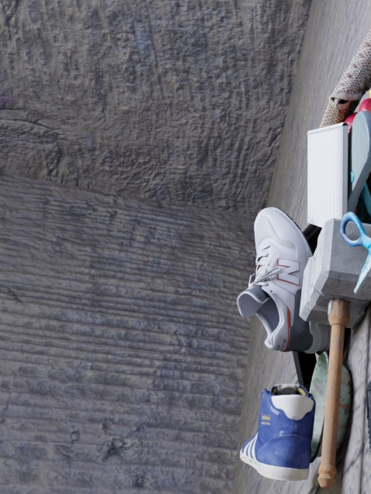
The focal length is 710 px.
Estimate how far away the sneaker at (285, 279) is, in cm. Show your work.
Edges: (262, 208), (295, 351)
Physical size across the line of sight: about 21.4 cm
Apparent size = sqrt((295 - 262)^2 + (351 - 208)^2) = 147 px
Depth = focal length * physical size / apparent size = 710 * 21.4 / 147 = 103.4 cm
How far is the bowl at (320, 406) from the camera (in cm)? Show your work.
Edges: (316, 355), (320, 455)
Physical size across the line of sight: about 14.1 cm
Apparent size = sqrt((320 - 316)^2 + (455 - 355)^2) = 100 px
Depth = focal length * physical size / apparent size = 710 * 14.1 / 100 = 100.1 cm
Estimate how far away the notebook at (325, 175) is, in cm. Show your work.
Edges: (323, 126), (323, 227)
Physical size across the line of sight: about 14.4 cm
Apparent size = 227 - 126 = 101 px
Depth = focal length * physical size / apparent size = 710 * 14.4 / 101 = 101.2 cm
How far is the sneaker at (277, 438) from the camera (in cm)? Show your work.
Edges: (278, 384), (278, 480)
Physical size across the line of sight: about 13.9 cm
Apparent size = 480 - 384 = 96 px
Depth = focal length * physical size / apparent size = 710 * 13.9 / 96 = 102.8 cm
